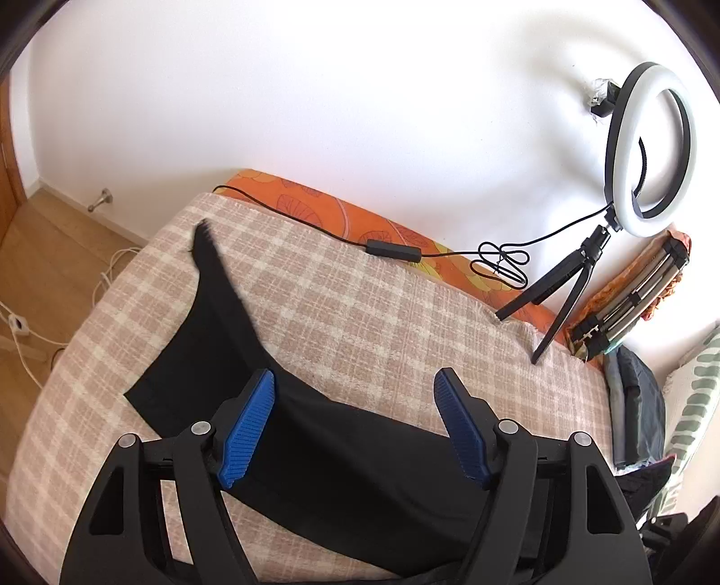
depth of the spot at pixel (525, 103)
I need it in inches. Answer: 8.6 in
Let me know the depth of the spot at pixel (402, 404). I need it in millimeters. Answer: 223 mm
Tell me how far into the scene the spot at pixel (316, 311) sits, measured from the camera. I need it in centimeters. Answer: 25.3 cm
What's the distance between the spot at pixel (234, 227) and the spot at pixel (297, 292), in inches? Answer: 4.4 in
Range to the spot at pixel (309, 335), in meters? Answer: 0.235 m
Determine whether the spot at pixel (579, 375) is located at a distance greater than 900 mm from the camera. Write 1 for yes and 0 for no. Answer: 0
